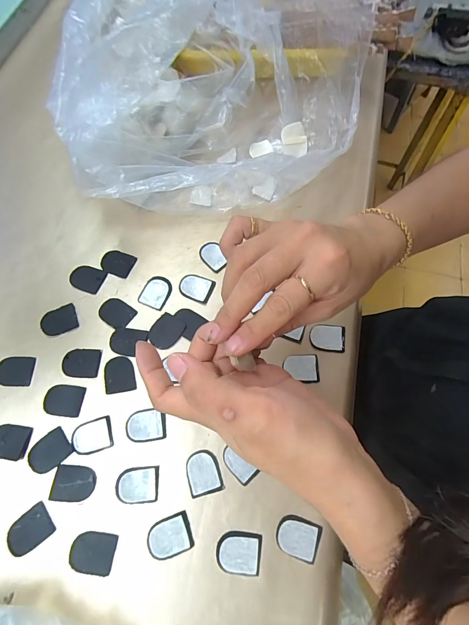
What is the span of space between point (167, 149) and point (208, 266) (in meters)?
0.136

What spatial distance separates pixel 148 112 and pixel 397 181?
3.976ft

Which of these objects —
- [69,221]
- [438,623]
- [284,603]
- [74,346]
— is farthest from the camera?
[69,221]

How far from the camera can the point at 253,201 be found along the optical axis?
36.4 centimetres

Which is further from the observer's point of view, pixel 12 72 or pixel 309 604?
pixel 12 72

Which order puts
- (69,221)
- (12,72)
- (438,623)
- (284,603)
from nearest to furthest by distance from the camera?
(438,623)
(284,603)
(69,221)
(12,72)

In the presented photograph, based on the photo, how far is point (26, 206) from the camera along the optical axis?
1.196 feet

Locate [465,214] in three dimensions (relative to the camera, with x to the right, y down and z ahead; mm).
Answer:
(203, -86, 286)

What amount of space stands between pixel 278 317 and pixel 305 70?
0.357 m

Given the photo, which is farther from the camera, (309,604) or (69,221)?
(69,221)

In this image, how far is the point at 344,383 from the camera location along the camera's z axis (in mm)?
306

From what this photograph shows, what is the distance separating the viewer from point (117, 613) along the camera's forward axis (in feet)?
0.795

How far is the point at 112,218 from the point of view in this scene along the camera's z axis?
36.0 cm

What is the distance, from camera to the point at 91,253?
0.346 meters

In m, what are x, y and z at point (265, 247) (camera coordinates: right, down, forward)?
(0.020, -0.042, 0.207)

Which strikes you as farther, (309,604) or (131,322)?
(131,322)

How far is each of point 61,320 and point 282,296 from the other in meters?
0.238

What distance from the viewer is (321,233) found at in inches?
7.79

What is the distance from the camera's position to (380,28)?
14.89 inches

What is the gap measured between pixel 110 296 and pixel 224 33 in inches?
13.21

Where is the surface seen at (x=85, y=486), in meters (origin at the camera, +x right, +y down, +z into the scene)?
(-0.124, 0.145, 0.270)

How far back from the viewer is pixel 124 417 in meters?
0.290

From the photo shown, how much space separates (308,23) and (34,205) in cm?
39.5
